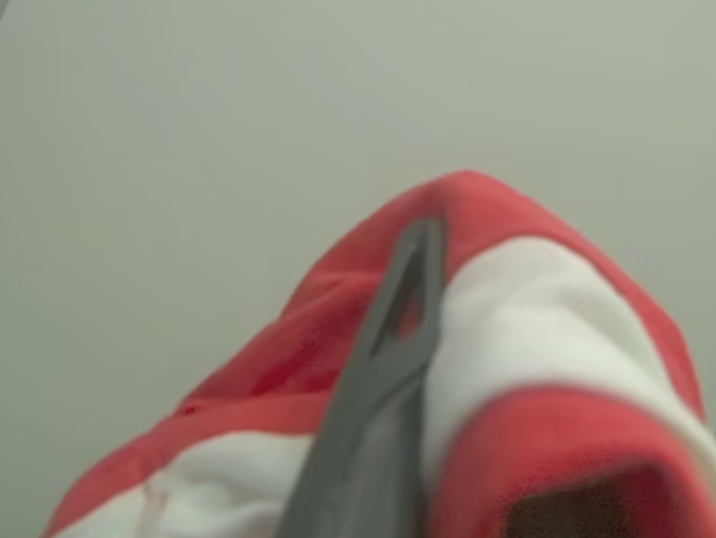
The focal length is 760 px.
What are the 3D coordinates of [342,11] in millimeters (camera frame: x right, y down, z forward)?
(-13, -206, 598)

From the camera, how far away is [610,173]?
79.7 centimetres

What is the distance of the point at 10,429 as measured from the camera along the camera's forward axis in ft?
2.112

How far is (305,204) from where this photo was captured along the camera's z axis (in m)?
0.663

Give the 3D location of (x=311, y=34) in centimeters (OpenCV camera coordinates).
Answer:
(-3.7, -18.6, 59.6)

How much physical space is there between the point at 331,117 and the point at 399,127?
66 mm

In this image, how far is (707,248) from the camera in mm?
929

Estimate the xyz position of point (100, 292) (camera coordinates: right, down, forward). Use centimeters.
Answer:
(-19.9, 1.7, 62.4)

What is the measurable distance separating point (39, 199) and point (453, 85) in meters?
0.346

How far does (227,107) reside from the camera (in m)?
0.597

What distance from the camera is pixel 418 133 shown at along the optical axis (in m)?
0.675

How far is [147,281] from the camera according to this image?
24.99 inches

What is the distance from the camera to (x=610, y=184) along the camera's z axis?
0.805m

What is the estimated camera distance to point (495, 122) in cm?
70.5
